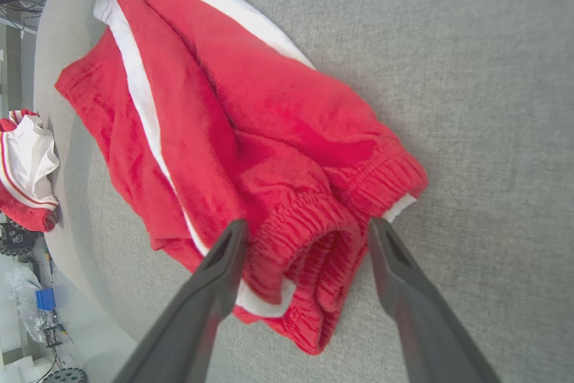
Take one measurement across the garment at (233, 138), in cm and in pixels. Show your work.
Actual size ~ 13.9 cm
Edge pixels: (151, 240), (302, 55)
Size in pixels = sqrt((302 - 151)**2 + (240 - 55)**2) = 239 px
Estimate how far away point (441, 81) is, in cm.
12.0
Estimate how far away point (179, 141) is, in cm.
15.0
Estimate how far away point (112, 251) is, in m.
0.270
